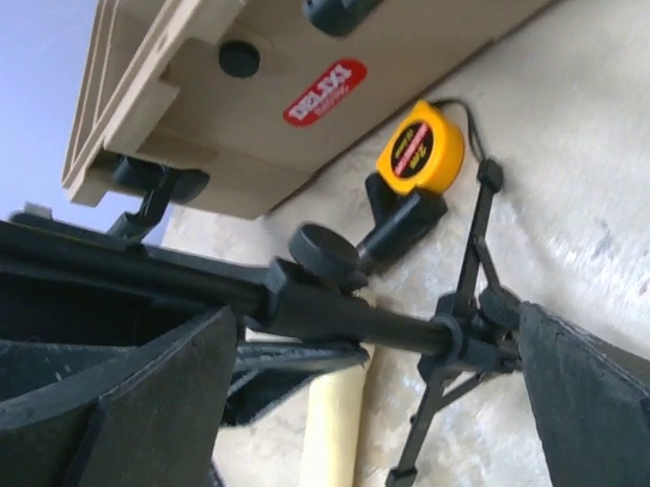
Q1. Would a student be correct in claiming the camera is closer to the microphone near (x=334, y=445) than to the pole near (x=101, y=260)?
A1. no

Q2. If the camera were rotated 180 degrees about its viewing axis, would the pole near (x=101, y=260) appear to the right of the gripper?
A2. yes

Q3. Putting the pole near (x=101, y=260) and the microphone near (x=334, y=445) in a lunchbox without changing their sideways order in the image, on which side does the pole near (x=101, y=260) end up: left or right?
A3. left

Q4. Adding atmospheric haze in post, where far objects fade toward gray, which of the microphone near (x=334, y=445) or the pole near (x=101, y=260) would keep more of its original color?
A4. the pole

